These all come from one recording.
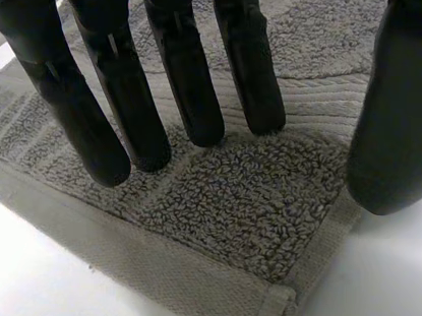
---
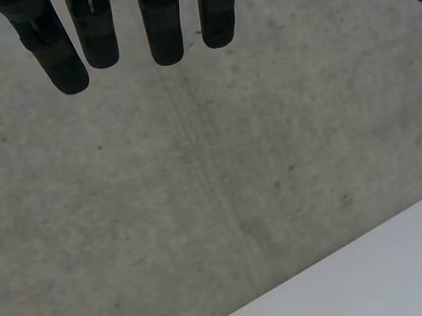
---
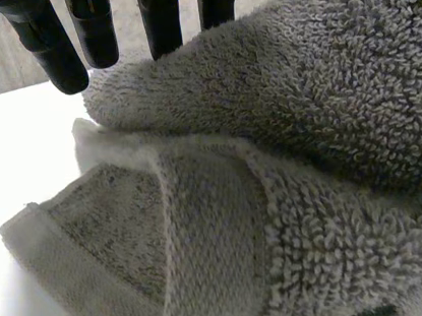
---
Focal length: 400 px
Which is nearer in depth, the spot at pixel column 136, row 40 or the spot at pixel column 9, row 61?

spot at pixel column 9, row 61

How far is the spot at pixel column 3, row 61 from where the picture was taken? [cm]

56.3

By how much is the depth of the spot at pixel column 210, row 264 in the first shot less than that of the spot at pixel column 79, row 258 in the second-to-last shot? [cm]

43.7

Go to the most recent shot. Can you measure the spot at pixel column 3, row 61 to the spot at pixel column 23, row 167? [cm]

28.2

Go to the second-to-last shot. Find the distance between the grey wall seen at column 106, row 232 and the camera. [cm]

57.3

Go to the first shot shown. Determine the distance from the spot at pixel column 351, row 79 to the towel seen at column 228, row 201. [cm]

6.8

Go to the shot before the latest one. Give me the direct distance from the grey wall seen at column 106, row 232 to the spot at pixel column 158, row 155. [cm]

13.6

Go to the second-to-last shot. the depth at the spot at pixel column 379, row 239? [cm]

63.9

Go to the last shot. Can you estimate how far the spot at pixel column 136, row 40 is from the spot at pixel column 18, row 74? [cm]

18.4

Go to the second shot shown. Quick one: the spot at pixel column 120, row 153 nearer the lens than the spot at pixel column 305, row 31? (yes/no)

yes

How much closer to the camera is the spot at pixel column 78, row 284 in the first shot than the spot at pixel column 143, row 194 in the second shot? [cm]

44.7

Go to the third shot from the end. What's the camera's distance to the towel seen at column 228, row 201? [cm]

13.7

